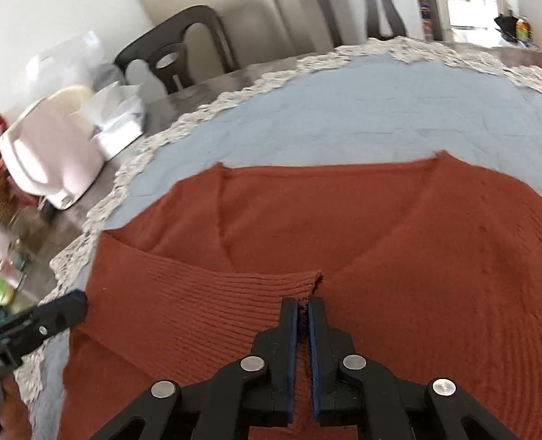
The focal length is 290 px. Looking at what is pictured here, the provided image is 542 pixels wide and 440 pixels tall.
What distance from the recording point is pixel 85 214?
396 mm

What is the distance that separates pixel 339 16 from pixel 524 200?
0.960 meters

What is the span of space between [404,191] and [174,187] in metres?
0.200

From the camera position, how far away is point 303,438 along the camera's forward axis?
0.317 ft

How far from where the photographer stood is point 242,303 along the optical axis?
155 mm

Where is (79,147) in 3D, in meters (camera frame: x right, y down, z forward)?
(-0.361, -0.139, 0.440)

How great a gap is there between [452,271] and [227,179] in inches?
7.44

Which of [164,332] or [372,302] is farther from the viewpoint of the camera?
[164,332]

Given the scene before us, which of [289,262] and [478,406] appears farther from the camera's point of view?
[289,262]

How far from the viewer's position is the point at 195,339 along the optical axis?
0.151 m

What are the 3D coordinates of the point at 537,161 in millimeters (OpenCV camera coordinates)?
(193, -48, 139)

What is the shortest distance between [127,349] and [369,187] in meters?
0.198

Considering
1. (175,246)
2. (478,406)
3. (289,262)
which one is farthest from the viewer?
(175,246)

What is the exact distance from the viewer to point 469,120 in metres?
0.191

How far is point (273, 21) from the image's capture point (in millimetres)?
832

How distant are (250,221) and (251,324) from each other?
80mm

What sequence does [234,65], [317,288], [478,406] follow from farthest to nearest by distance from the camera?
[234,65], [317,288], [478,406]

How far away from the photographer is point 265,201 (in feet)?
0.687

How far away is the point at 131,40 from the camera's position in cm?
88.0

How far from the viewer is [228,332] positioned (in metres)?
0.146

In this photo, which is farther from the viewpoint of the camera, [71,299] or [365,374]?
[71,299]

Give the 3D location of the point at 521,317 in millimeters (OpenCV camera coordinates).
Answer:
(114, 44, 89)

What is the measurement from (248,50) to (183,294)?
102.9 centimetres
